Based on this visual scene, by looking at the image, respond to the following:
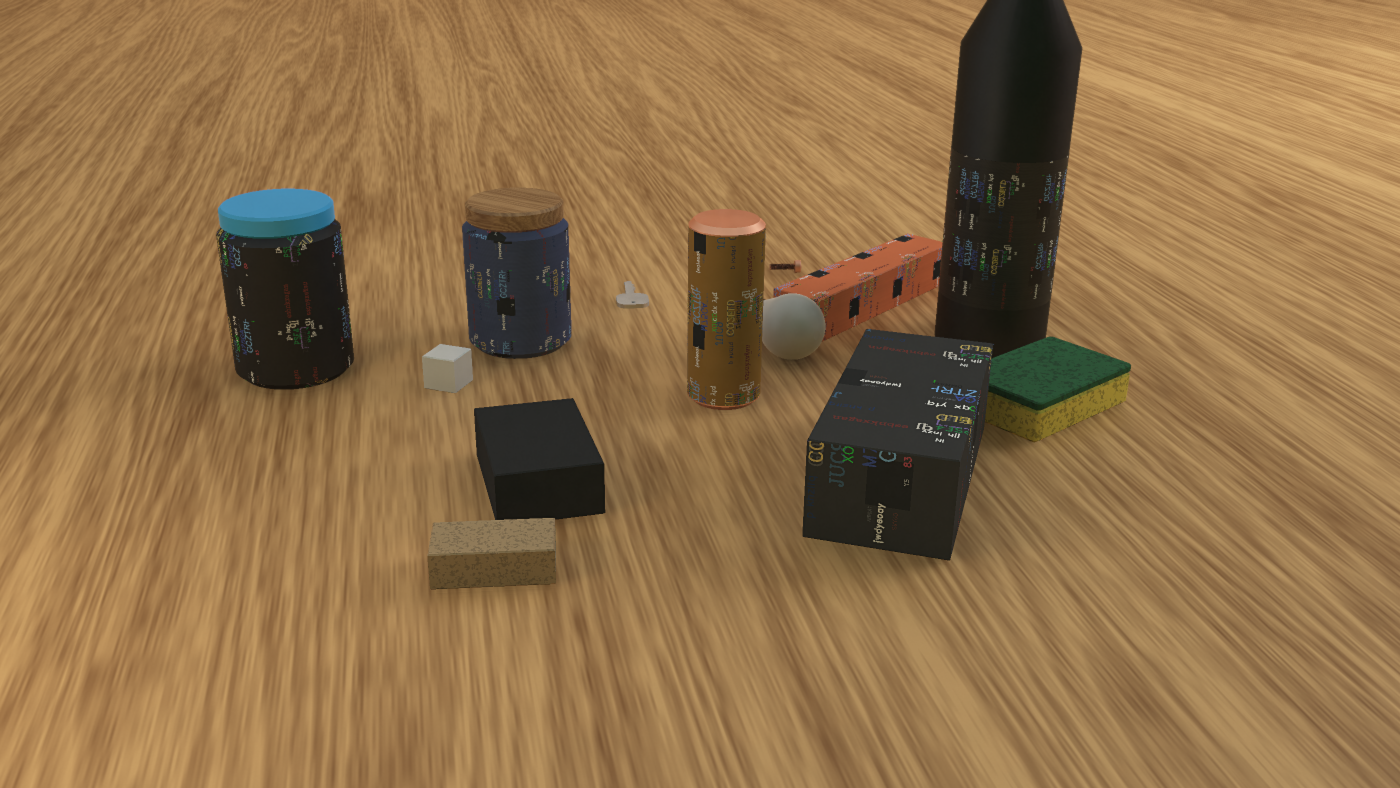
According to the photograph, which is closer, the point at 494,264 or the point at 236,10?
the point at 494,264

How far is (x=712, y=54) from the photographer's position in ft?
7.388

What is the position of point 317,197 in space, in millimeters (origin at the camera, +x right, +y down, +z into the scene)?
(-276, -142, 964)

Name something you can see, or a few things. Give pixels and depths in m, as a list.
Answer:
- box (898, 444): 0.753 m

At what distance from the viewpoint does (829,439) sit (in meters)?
0.758

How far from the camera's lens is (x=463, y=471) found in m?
0.855

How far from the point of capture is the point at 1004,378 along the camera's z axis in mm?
927

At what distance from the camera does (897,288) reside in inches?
44.66

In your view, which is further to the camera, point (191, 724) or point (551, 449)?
point (551, 449)

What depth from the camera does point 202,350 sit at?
3.397 ft

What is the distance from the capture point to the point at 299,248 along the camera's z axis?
0.927m

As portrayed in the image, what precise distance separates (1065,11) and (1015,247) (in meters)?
0.172

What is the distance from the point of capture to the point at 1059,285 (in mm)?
1198

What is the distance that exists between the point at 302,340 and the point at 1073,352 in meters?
0.556

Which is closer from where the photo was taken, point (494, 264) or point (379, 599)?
point (379, 599)

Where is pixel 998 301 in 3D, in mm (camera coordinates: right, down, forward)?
(228, -71, 1020)

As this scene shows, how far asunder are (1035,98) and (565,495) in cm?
45.1

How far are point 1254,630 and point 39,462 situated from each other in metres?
0.739
